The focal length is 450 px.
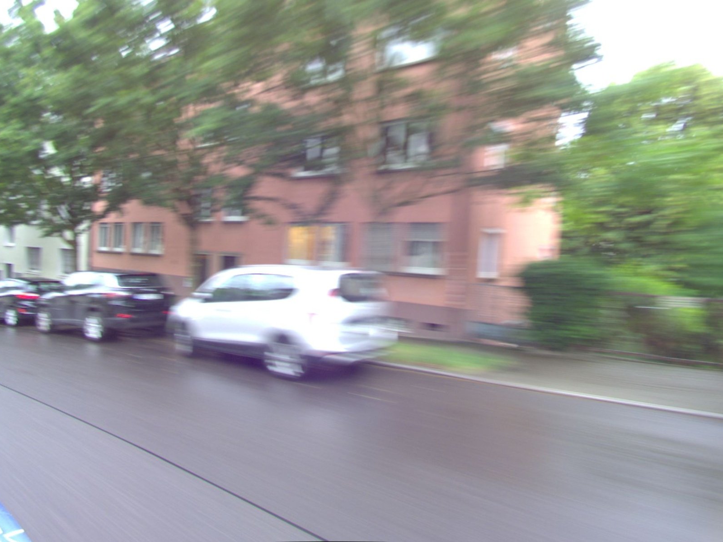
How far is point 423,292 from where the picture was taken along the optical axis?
12424 mm

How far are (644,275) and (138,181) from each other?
53.6 feet

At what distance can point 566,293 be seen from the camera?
33.7 ft

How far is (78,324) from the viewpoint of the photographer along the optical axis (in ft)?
33.7

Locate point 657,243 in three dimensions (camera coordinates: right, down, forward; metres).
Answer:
(13.99, -1.29, 22.25)

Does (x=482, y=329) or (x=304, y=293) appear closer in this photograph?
(x=304, y=293)

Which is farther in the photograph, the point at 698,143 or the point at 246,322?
the point at 698,143

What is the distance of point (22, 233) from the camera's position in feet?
84.3

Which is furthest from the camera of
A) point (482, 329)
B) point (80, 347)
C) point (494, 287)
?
point (494, 287)

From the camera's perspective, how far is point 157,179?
48.7 ft

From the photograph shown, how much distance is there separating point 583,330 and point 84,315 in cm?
1110

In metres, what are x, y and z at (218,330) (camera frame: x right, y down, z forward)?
(-2.41, 0.97, 7.43)

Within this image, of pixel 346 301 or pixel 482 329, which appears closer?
pixel 346 301

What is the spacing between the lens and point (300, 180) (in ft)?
49.0

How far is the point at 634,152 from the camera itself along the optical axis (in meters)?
10.1

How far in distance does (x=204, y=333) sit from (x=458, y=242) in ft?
22.8

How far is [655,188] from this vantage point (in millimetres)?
10009

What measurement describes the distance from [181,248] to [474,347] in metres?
12.8

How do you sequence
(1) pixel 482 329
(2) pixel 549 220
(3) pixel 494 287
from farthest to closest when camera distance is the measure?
1. (2) pixel 549 220
2. (3) pixel 494 287
3. (1) pixel 482 329

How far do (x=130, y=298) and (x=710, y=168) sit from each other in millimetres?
12824

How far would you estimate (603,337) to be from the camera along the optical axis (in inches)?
395

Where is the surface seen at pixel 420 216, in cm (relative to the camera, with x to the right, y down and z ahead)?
(162, -147, 1254)

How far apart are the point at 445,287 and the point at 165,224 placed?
12.9 m
